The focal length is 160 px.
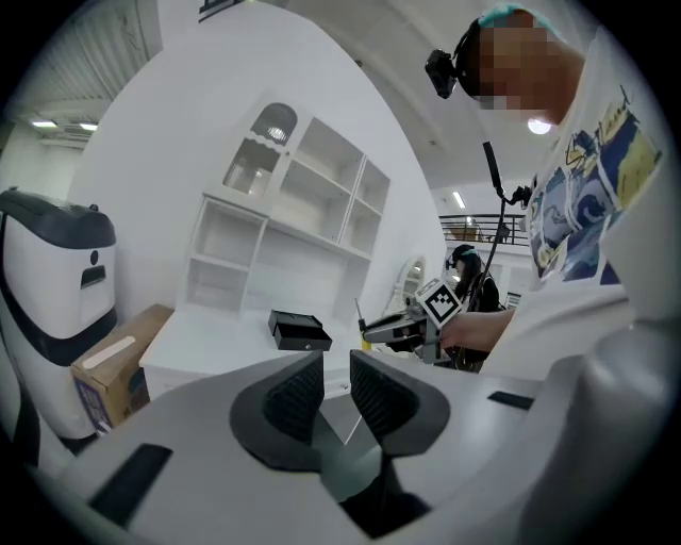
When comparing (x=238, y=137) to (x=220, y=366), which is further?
(x=238, y=137)

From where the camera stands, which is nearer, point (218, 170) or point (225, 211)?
point (218, 170)

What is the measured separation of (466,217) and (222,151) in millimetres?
5071

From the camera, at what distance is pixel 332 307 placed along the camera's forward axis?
48.01 inches

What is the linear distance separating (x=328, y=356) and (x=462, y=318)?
54.4 cm

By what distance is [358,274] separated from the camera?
1.123 m

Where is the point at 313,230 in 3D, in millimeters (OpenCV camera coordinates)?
(-165, -281, 1033)

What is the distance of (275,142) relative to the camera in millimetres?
595

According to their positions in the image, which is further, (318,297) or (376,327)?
(318,297)

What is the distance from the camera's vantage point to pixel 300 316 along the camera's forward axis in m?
0.825

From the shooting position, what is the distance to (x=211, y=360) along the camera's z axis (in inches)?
14.20

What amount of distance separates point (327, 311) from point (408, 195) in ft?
4.735

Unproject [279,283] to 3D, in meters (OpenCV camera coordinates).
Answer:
(-0.368, 0.067, 0.966)

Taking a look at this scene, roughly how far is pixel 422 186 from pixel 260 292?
2.086 meters

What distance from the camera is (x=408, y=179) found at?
1521 mm

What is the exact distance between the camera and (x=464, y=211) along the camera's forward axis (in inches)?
160.69

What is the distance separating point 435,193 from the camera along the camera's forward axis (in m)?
4.342

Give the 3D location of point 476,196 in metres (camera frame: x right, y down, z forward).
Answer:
(4.070, -2.267, 3.621)

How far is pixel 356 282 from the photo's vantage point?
1.111m

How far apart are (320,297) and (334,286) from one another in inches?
5.25

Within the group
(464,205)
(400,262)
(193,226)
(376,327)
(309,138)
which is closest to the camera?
(376,327)

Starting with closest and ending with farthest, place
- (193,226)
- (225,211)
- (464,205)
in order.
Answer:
(193,226)
(225,211)
(464,205)

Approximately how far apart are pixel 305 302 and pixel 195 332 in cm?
70.8
